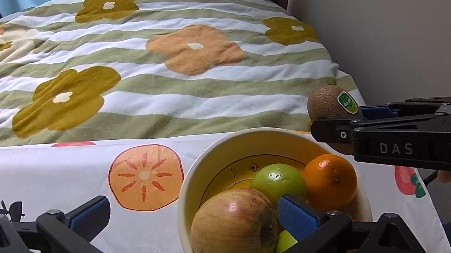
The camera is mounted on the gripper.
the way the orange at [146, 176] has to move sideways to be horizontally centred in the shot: right.
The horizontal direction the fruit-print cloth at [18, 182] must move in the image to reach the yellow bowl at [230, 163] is right.
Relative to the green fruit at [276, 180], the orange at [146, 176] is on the left in the image.
